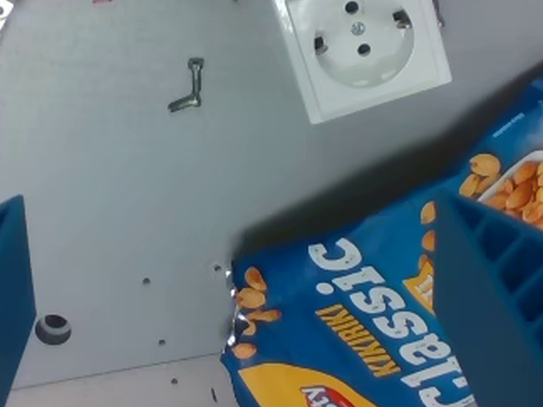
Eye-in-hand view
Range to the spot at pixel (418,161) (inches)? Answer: 24.5
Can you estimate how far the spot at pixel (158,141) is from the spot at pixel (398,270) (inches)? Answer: 6.4
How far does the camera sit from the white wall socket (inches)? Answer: 20.5
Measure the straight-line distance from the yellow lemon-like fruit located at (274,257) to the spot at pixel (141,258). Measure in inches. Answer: Not in this picture.
